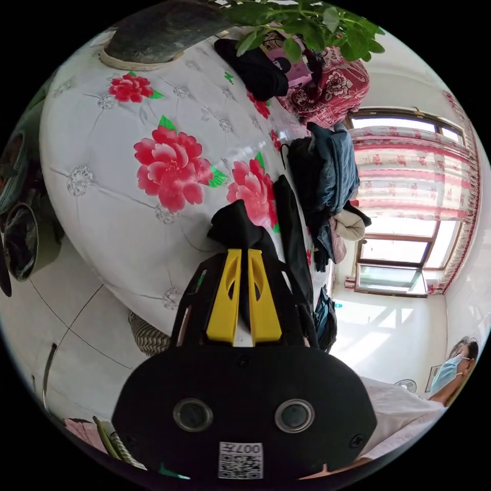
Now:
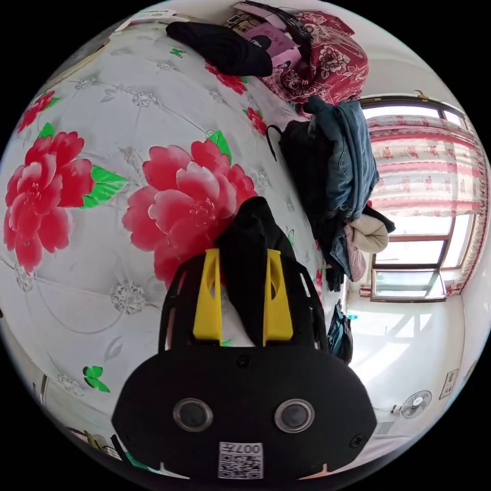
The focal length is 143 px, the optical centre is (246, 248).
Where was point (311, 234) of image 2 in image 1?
[304, 223]
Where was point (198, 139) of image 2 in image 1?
[251, 158]
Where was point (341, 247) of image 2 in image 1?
[326, 233]
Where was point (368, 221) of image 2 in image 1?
[348, 215]
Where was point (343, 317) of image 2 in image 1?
[328, 299]
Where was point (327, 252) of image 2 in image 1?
[315, 237]
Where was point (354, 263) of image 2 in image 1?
[336, 247]
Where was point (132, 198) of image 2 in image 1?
[229, 187]
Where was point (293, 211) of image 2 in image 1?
hidden
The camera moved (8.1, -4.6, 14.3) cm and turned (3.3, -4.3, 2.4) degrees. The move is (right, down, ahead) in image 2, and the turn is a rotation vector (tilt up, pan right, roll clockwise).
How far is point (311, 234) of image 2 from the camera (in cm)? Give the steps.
Match in image 1: (304, 223)
Lens distortion: small
With the camera's turn undone = (304, 223) rotated by (-3.3, 4.3, -2.4) degrees = (315, 228)
Parallax in y = 228 - 234 = -6 px, too small to triangulate
Depth by eye ~ 41.9 cm
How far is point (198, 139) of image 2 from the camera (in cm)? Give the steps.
Match in image 1: (251, 158)
Lens distortion: too large to triangulate
Depth by eye ~ 13.7 cm
